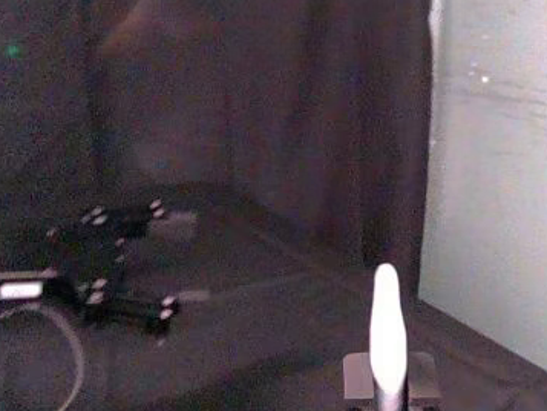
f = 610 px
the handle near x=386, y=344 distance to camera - 0.151 meters
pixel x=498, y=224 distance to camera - 0.858 meters
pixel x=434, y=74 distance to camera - 0.896 meters
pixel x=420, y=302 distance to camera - 0.587 meters
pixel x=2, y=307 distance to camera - 0.409 meters
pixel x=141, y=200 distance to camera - 0.869 meters
